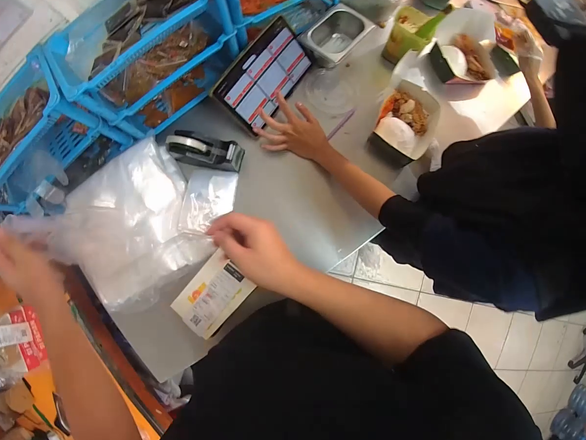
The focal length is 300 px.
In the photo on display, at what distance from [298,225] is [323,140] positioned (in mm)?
197

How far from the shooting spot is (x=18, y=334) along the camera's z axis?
523 mm

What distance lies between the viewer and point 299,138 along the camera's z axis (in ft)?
2.057

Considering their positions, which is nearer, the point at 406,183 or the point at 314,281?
the point at 314,281

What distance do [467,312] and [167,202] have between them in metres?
1.695

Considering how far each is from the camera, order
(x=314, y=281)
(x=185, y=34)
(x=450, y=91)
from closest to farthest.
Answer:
(x=314, y=281) < (x=185, y=34) < (x=450, y=91)

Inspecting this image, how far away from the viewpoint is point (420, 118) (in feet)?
2.162

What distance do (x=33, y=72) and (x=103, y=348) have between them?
728mm

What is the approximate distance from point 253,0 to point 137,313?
0.793m

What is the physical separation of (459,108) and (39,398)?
1647 millimetres

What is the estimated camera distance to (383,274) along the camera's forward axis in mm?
1540

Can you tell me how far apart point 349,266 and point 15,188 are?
1447mm

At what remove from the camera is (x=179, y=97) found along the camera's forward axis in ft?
2.195

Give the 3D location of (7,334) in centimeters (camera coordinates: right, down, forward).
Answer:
(-76.3, 29.0, 48.7)

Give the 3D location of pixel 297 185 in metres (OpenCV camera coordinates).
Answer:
(0.011, -0.078, 0.685)

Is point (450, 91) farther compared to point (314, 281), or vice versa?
point (450, 91)

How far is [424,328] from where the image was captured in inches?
14.51

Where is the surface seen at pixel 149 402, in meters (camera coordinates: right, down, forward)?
(-0.406, 0.528, 0.680)

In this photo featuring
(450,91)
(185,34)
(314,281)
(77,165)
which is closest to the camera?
(314,281)

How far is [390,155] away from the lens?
2.190 ft

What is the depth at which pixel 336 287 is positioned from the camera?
0.397 meters

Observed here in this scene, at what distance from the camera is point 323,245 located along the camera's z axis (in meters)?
0.669

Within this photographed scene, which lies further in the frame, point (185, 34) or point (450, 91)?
point (450, 91)
